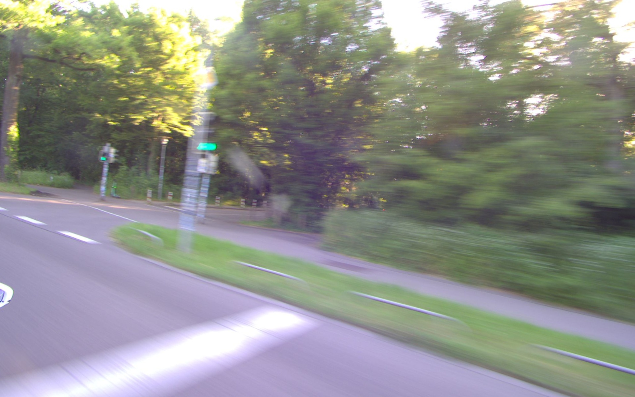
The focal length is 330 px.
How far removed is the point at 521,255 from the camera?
7707 millimetres

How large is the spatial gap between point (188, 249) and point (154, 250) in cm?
81

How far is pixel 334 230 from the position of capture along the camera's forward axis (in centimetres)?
1096

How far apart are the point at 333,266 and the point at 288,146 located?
363 inches

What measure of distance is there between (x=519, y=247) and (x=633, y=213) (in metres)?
3.26

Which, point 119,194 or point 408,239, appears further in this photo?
point 119,194

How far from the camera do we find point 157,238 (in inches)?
331

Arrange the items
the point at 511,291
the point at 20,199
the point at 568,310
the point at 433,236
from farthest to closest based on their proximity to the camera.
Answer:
the point at 20,199, the point at 433,236, the point at 511,291, the point at 568,310

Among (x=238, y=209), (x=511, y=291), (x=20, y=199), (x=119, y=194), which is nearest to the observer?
(x=511, y=291)

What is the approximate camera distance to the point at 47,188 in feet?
72.7

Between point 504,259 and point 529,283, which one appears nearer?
point 529,283

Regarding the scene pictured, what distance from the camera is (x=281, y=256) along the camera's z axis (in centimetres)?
798

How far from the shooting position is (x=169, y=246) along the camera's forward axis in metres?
7.91

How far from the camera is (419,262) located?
894cm

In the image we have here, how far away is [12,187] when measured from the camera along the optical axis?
1840cm

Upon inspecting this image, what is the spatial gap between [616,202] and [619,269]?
217cm

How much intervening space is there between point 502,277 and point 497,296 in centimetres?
100

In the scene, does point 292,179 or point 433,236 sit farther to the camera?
point 292,179

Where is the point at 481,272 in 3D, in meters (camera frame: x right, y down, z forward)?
(3.96, 1.51, 7.93)

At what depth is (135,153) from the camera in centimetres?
3060

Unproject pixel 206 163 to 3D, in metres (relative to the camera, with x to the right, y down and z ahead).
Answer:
(-5.00, -1.86, 14.52)

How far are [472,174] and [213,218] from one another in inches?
543

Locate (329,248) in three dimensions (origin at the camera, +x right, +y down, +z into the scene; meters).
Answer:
(0.37, 1.31, 10.87)
